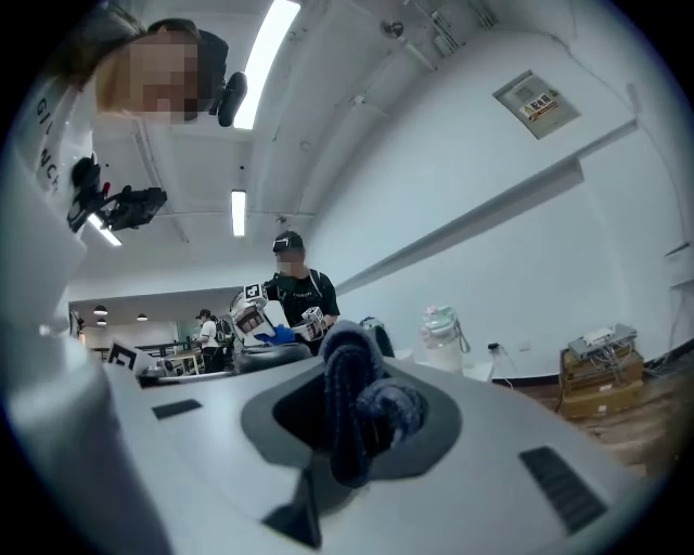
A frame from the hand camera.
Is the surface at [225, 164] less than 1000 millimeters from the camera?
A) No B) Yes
A)
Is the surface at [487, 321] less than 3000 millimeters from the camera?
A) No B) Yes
B)
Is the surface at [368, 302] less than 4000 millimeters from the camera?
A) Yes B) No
A)
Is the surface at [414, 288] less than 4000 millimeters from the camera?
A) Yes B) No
A)
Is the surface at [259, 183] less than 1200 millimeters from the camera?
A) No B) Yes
A)
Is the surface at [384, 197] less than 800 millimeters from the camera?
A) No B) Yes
A)
